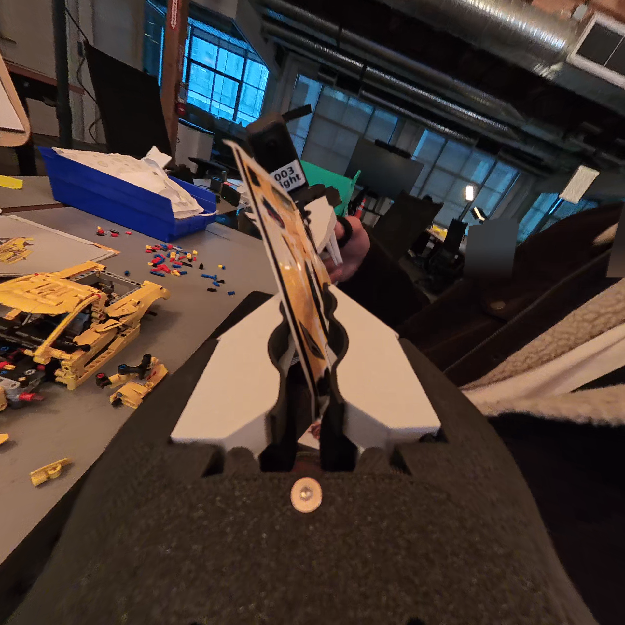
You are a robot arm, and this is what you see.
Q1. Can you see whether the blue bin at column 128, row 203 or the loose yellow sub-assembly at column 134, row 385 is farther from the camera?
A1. the blue bin

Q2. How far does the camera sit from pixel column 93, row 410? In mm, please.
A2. 250 mm

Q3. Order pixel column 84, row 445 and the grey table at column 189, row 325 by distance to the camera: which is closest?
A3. pixel column 84, row 445

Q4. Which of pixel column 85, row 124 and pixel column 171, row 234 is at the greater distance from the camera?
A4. pixel column 85, row 124

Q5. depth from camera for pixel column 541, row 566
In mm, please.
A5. 44 mm

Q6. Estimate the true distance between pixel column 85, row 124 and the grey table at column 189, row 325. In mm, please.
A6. 5351 mm

